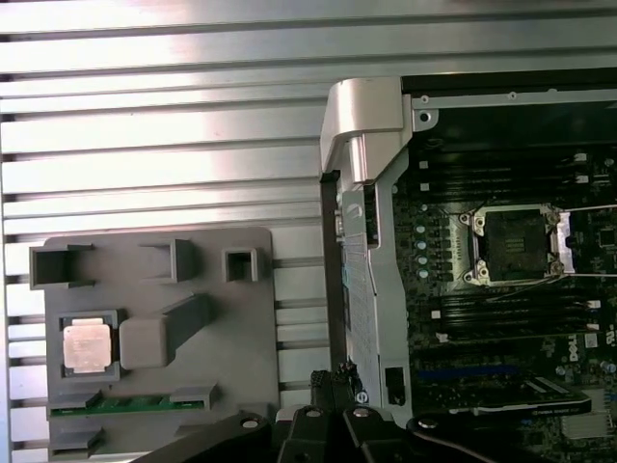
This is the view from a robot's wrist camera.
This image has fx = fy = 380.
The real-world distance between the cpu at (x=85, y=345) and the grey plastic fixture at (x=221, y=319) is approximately 124mm.
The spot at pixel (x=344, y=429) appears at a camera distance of 109mm.
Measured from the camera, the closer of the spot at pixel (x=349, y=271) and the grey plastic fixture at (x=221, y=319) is the spot at pixel (x=349, y=271).
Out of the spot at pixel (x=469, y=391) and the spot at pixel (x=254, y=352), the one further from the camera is the spot at pixel (x=254, y=352).
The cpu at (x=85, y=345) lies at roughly 345mm from the camera.
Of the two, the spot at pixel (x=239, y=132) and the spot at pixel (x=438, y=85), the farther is the spot at pixel (x=239, y=132).
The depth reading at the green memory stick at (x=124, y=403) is 346mm.
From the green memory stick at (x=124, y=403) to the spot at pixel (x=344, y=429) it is 312mm.
